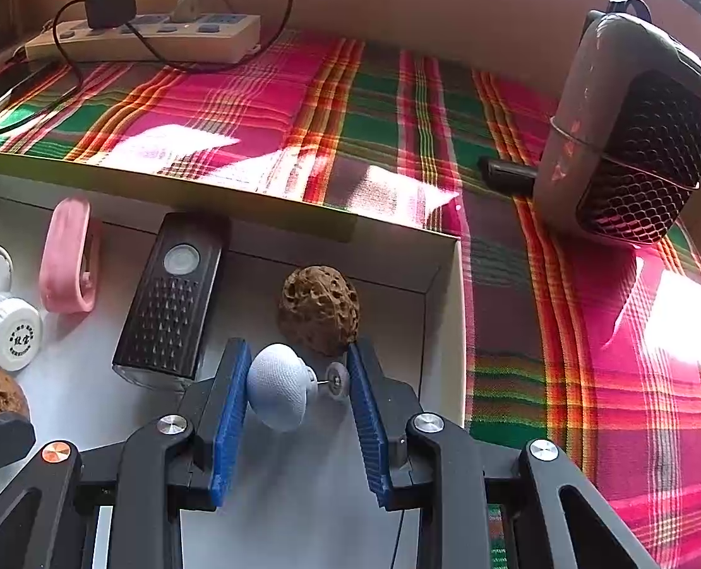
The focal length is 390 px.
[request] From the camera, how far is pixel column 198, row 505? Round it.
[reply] 0.07 m
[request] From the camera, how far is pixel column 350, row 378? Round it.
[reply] 0.12 m
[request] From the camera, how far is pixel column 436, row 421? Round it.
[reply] 0.09 m
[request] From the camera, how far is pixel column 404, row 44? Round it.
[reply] 0.35 m
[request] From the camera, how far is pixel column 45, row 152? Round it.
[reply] 0.18 m
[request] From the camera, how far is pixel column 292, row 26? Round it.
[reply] 0.35 m
